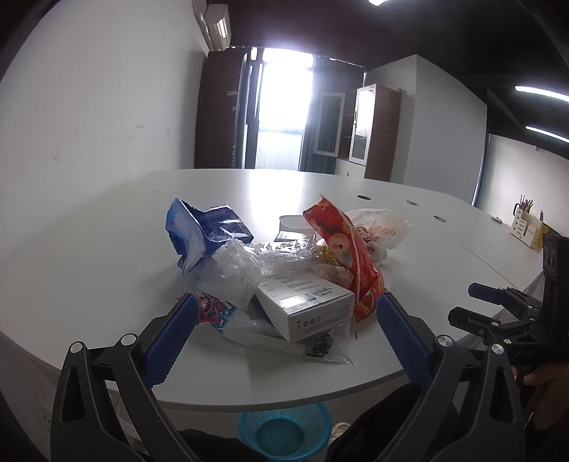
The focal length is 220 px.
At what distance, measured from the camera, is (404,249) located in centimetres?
45.7

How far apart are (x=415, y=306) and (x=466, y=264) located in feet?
0.968

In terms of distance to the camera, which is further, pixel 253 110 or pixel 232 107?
pixel 253 110

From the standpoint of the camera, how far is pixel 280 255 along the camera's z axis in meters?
0.276

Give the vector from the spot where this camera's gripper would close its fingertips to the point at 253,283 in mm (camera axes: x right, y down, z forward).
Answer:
(-35, 16, 89)

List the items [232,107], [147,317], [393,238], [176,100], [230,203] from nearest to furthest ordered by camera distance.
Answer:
[147,317] < [393,238] < [230,203] < [176,100] < [232,107]

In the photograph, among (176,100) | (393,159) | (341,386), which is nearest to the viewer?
(341,386)

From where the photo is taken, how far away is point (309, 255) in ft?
0.916

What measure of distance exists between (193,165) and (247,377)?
247.4 centimetres

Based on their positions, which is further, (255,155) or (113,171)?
(255,155)

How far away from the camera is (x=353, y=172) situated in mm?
2650

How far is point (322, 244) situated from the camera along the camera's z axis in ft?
1.007

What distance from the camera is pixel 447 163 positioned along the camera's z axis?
2121mm

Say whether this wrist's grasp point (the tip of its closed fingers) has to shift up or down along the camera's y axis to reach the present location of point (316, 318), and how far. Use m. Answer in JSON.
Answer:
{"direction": "down", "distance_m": 0.041}

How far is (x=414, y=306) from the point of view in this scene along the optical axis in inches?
10.95

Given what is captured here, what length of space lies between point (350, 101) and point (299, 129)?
99.2 cm

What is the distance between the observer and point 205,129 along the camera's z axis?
6.887 feet

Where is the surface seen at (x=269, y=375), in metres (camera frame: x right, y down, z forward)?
(-0.017, 0.134, 0.177)

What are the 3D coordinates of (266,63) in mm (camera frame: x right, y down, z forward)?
(-336, -2700, 2645)

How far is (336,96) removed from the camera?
2.687m

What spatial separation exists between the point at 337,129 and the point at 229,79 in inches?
67.65

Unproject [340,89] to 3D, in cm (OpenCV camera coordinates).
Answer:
(81.7, -223.4, 273.0)

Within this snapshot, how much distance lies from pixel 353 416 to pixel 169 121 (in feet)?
6.670

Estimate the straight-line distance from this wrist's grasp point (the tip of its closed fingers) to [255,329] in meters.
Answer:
0.099

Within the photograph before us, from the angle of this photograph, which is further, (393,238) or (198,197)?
(198,197)

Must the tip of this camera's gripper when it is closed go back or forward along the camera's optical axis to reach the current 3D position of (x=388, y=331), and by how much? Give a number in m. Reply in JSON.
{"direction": "back", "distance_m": 0.038}

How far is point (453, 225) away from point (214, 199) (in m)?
0.908
